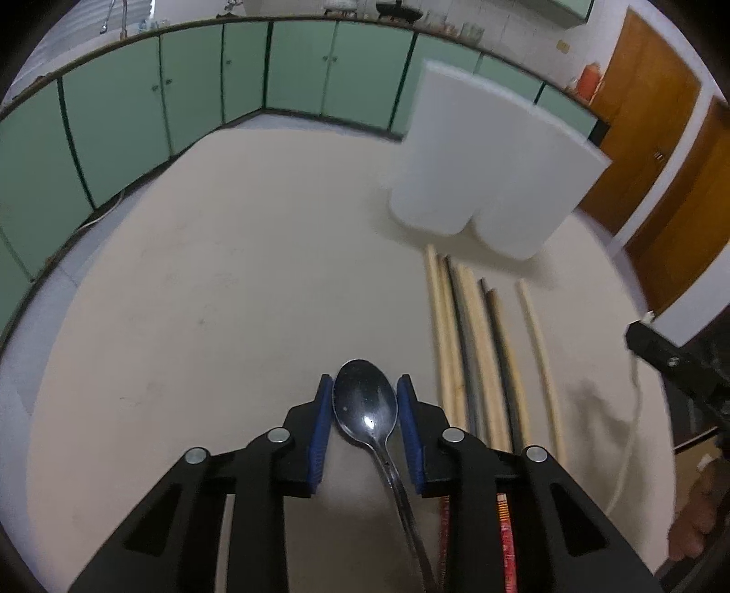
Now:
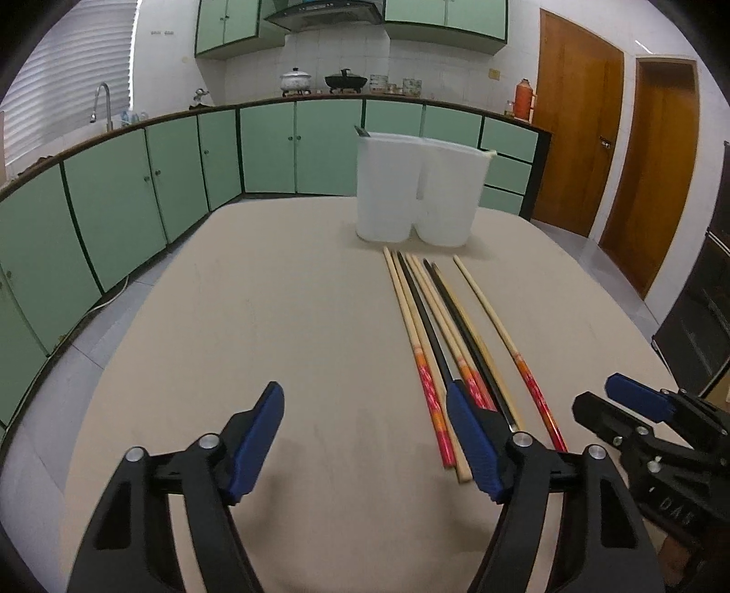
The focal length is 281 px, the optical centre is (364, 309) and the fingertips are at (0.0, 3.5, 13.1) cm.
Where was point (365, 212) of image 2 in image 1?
[412, 183]
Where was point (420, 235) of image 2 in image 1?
[478, 232]
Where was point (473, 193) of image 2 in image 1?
[570, 199]
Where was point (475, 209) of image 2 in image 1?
[563, 219]
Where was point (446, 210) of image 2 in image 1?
[527, 212]
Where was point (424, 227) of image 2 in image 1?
[486, 223]
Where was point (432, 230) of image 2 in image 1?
[496, 231]
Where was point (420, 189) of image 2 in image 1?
[501, 174]
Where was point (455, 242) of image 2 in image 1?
[520, 254]
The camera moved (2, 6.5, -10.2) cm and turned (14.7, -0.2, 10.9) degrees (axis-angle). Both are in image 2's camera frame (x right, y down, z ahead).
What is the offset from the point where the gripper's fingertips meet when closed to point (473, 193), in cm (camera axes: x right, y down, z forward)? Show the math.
Same point in image 1: (570, 199)
Lens distortion: too large to triangulate
Depth by eye: about 28.1 cm
Right of the camera: about 12.3 cm
Down from the camera: about -13.2 cm
From the fingertips = (right, down, depth) - fingertips = (12.3, -13.2, 28.1) - (0.0, 3.5, 13.1) = (12.3, -16.7, 15.0) cm
Between the fingers? no
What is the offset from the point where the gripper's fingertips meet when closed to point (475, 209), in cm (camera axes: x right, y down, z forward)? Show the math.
Same point in image 1: (563, 219)
Lens distortion: too large to triangulate
Depth by eye: about 30.0 cm
Right of the camera: about 13.1 cm
Down from the camera: about -12.0 cm
From the fingertips = (right, down, depth) - fingertips = (13.1, -12.0, 30.0) - (0.0, 3.5, 13.1) = (13.1, -15.5, 16.9) cm
Between the fingers? no
